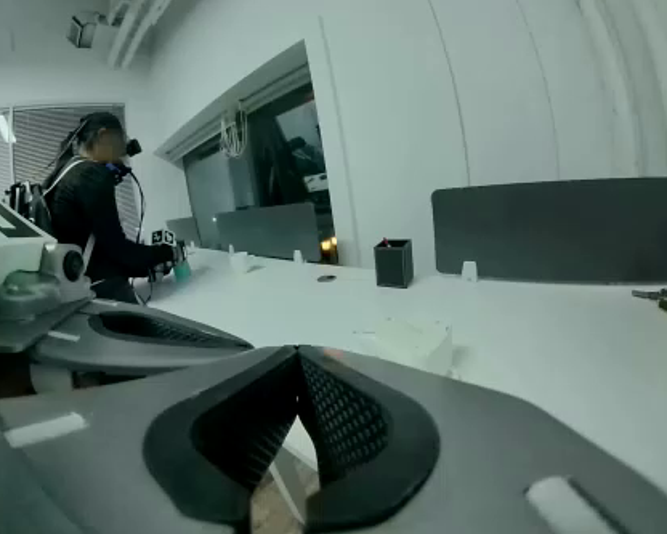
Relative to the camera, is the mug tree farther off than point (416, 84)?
I can't tell, because I don't see any mug tree.

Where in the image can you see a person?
(98, 217)

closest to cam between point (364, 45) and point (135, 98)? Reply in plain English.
It looks like point (364, 45) is nearer.

